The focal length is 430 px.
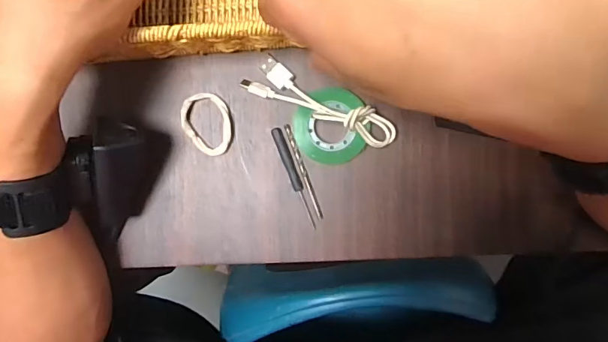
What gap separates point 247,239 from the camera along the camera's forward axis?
321 millimetres

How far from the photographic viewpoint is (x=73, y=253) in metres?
0.273

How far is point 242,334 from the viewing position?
16.59 inches

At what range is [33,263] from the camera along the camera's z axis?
0.253 metres

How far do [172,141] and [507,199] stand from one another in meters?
0.253

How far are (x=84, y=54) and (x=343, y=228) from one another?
0.202 metres

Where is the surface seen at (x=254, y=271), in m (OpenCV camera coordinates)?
(-0.056, 0.113, 0.486)

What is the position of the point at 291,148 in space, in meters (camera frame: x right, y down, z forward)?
(-0.009, -0.016, 0.314)

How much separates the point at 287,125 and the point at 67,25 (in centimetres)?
15.2

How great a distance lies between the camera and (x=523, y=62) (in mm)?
131

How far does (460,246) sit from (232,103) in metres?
0.200

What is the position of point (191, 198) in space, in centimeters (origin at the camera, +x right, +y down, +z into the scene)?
(-8.4, 2.0, 31.9)

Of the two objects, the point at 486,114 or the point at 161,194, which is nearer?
the point at 486,114

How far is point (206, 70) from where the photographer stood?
31.4 centimetres

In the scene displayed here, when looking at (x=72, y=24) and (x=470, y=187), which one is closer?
(x=72, y=24)

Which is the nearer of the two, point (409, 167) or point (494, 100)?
point (494, 100)

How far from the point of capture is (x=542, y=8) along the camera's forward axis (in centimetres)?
12.8

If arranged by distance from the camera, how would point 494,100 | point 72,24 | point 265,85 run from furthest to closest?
1. point 265,85
2. point 72,24
3. point 494,100

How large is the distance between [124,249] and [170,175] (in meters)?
0.066

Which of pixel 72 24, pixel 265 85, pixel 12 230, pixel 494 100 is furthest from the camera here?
pixel 265 85

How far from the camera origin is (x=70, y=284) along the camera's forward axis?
0.272 m

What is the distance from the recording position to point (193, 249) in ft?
1.047

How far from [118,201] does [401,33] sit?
0.222 meters
